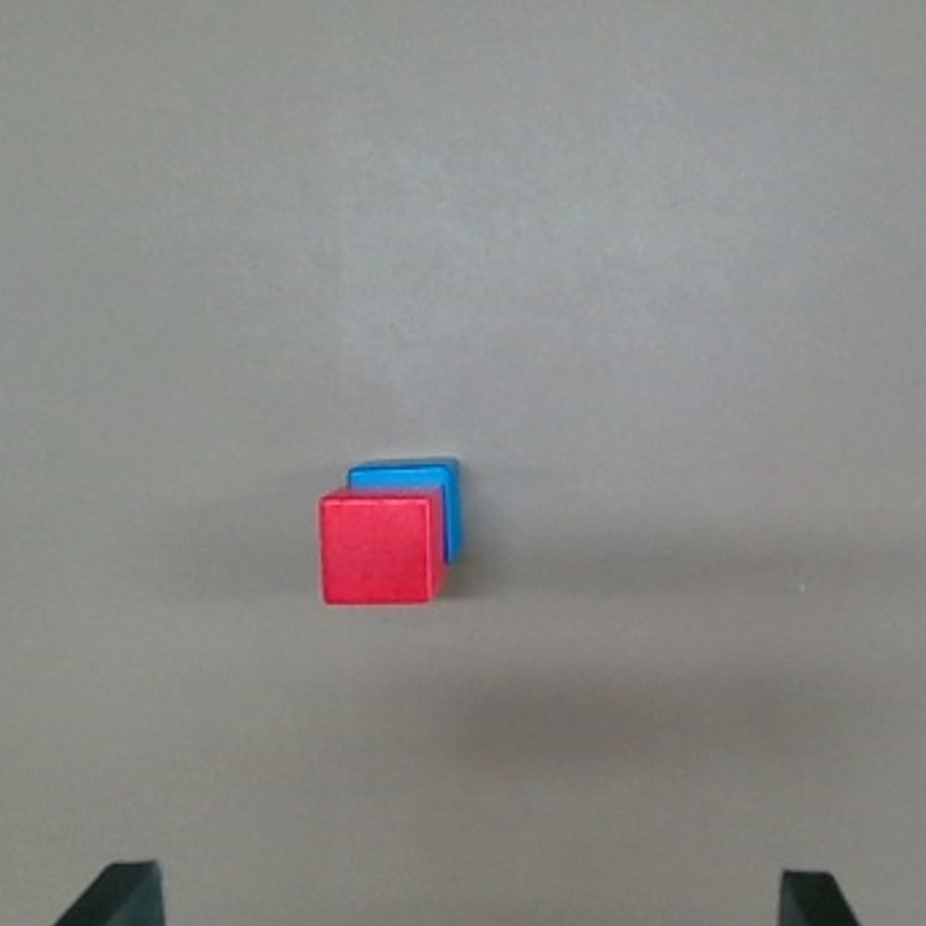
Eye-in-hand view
the red block grip opening: 0.05 m
